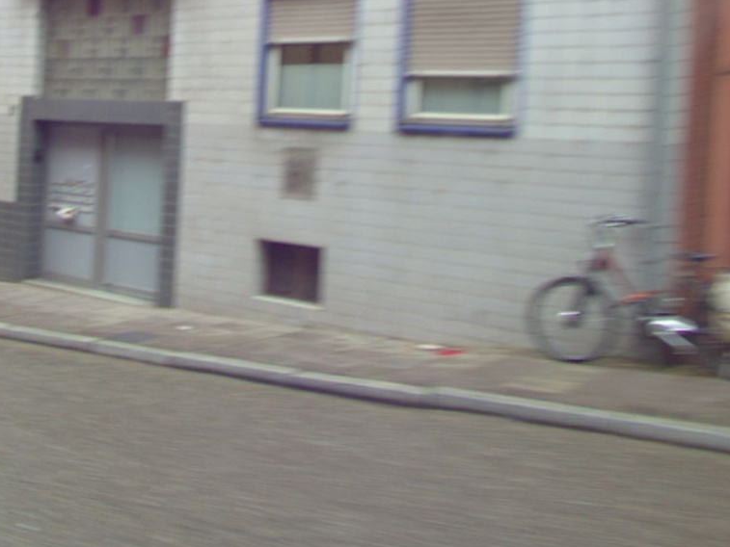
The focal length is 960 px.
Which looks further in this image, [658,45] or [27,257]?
[27,257]

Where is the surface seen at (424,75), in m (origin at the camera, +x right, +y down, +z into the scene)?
(0.53, -1.75, 8.99)

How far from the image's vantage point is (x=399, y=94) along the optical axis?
911 centimetres

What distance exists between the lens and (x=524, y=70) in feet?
28.0

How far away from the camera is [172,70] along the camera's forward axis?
10.2 metres

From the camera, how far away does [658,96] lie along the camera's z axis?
26.5 ft

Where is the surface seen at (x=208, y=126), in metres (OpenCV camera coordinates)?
(-1.64, -1.50, 10.09)

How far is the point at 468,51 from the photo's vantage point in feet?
28.9

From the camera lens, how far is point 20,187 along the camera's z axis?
37.7 feet

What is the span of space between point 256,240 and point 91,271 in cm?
270

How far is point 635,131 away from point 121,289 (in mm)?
5941

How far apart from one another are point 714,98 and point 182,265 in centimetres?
525

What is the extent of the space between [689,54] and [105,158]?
636 centimetres

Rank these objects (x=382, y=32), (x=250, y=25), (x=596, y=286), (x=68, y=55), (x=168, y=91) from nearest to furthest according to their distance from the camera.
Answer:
1. (x=596, y=286)
2. (x=382, y=32)
3. (x=250, y=25)
4. (x=168, y=91)
5. (x=68, y=55)

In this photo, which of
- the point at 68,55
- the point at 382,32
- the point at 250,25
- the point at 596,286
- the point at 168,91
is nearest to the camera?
the point at 596,286

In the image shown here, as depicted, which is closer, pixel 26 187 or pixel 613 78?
pixel 613 78

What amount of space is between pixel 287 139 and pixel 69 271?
12.2ft

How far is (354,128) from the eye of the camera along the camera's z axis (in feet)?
30.5

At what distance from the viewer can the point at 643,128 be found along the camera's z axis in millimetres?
8154

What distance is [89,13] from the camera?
11.1 m

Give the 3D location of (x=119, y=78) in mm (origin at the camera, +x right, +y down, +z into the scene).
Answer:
(-2826, -2182, 10819)

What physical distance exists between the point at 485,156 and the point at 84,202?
507cm

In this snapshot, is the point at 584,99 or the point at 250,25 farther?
the point at 250,25
